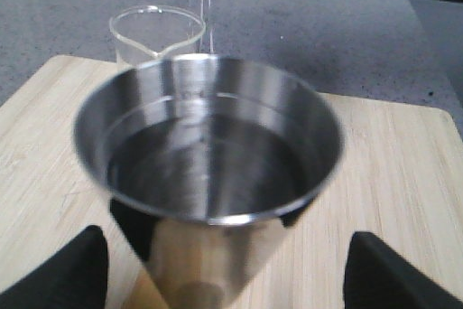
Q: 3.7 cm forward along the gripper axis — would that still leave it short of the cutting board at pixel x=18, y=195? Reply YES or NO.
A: YES.
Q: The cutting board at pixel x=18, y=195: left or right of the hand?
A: Left.
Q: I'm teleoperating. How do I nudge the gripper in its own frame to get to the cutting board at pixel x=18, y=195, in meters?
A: Left: 0.10 m, then down: 0.03 m, then forward: 0.09 m.
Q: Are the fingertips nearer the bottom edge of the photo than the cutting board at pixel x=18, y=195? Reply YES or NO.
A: YES.
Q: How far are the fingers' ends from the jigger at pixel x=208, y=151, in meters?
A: 0.03 m.
